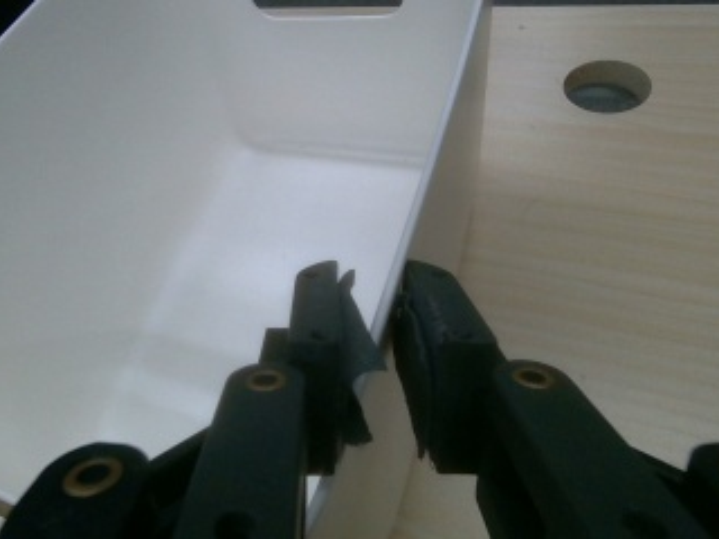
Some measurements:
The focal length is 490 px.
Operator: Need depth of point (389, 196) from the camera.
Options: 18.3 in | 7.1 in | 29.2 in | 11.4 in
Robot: 11.4 in
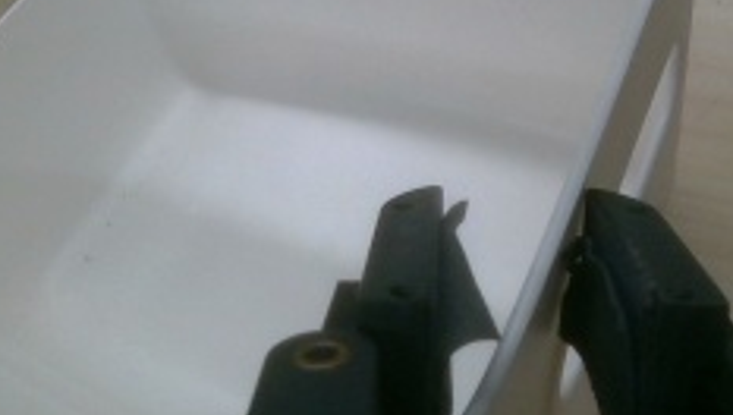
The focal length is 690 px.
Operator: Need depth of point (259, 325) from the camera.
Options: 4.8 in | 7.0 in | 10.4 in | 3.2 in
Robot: 10.4 in
